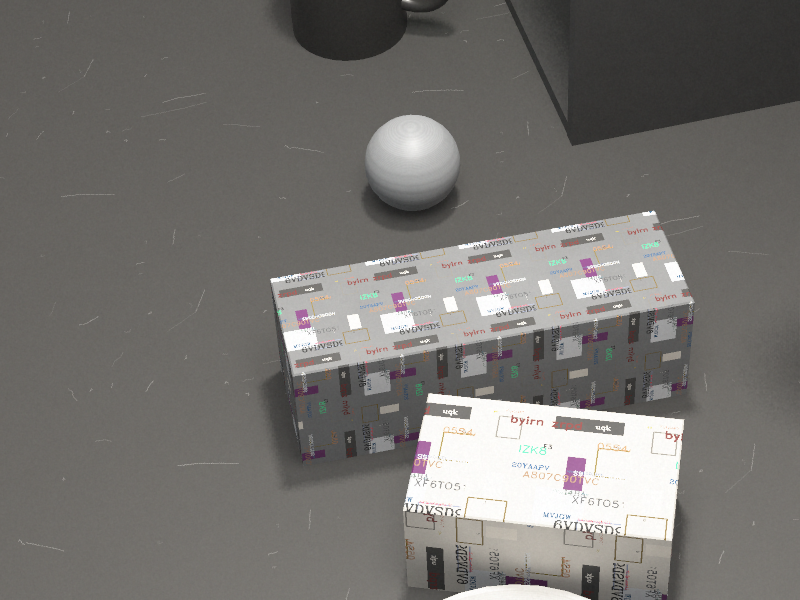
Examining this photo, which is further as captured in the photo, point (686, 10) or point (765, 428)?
point (686, 10)

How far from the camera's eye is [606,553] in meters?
0.975

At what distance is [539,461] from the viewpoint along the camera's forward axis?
99.5 cm

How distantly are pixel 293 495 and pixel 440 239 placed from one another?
0.675ft

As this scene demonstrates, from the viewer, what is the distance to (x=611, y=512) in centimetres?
97.1

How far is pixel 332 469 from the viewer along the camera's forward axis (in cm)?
107.8

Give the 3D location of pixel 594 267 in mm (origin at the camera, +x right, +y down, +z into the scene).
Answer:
(103, -17, 1072)

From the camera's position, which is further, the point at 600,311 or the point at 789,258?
the point at 789,258

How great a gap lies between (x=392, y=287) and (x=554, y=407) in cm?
11.3

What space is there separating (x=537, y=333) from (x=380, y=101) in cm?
29.3

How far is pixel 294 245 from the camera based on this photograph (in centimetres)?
119.8

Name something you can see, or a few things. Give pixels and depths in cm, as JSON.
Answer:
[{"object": "ball", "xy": [412, 162], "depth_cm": 117.3}]

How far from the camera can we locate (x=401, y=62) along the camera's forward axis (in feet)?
4.303

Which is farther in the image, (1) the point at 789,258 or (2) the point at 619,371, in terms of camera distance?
(1) the point at 789,258

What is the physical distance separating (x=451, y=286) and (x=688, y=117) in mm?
264

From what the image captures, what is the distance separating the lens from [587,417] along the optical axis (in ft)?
3.324

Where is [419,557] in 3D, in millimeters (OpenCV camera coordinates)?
(10, 127, 1003)

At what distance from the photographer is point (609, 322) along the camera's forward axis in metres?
1.049
